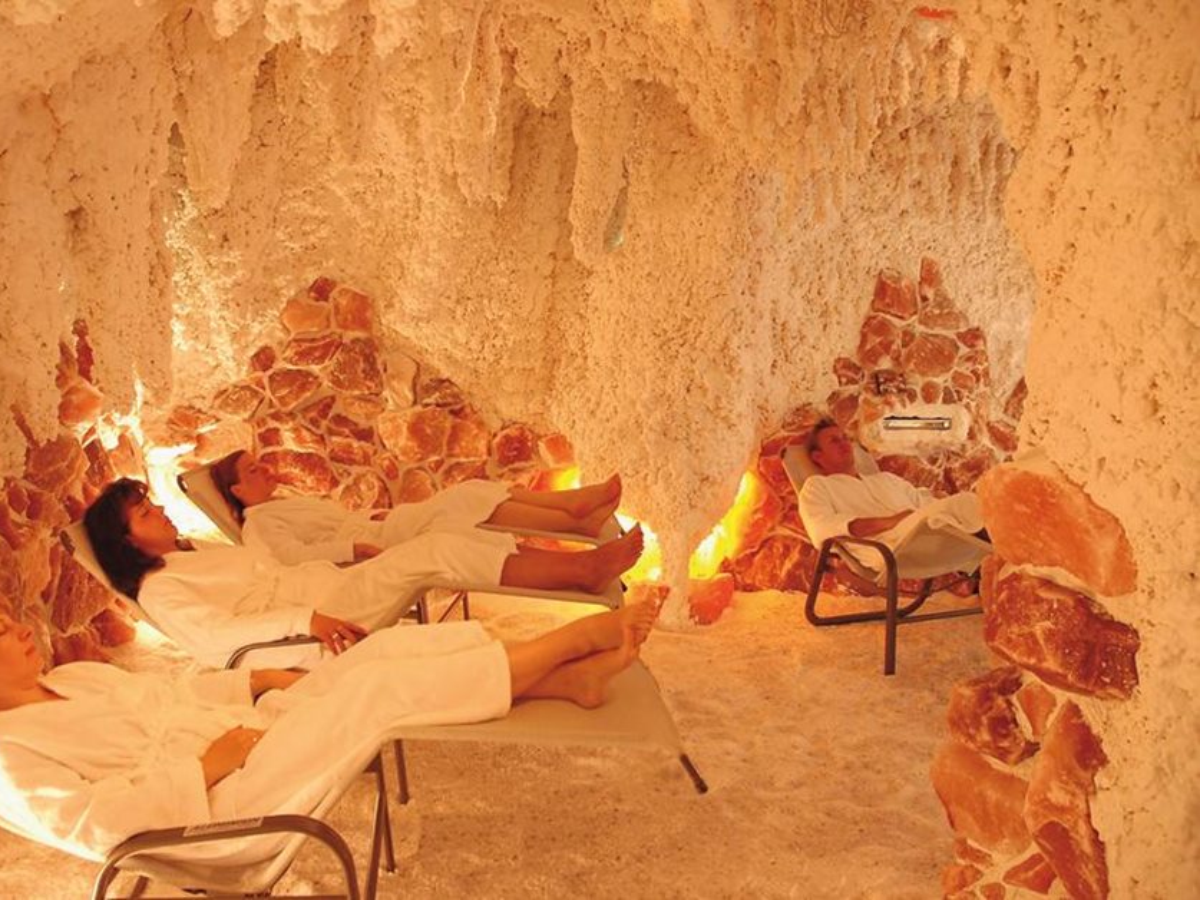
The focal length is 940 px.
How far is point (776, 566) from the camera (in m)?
4.36
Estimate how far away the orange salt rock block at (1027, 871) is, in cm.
147.9
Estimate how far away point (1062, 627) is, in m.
1.41
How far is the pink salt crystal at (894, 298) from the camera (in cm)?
432.4
